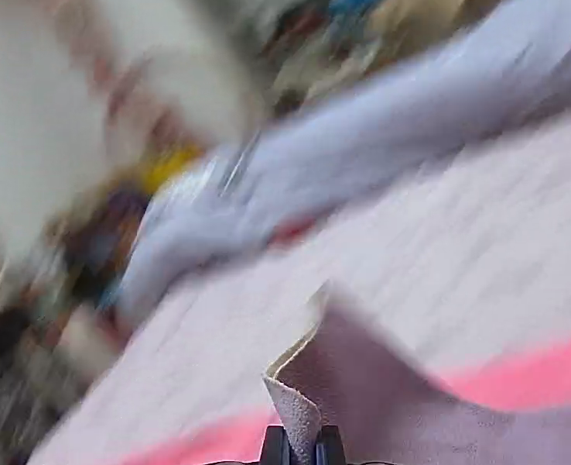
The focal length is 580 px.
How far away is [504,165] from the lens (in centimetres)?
72.7

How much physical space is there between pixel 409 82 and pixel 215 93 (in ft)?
5.703

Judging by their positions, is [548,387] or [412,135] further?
[412,135]

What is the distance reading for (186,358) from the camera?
2.475 feet

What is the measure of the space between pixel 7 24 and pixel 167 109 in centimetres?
98.3

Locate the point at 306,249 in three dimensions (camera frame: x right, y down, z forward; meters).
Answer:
(0.031, 0.025, 0.872)

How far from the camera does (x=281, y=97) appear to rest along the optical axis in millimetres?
2671

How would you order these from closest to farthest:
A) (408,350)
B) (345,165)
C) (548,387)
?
(548,387), (408,350), (345,165)

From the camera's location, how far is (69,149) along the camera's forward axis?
2597 millimetres

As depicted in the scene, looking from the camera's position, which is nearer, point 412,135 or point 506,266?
point 506,266

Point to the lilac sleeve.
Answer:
(446,421)

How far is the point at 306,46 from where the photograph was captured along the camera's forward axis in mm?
2847

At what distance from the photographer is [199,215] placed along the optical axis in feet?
3.451

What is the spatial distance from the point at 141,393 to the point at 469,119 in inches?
24.31

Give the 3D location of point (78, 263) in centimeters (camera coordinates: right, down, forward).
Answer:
(-73.0, 9.5, 195.9)

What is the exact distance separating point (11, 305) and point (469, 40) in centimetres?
149.1

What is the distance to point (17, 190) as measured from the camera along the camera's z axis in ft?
7.384

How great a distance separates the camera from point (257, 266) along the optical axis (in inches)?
36.85
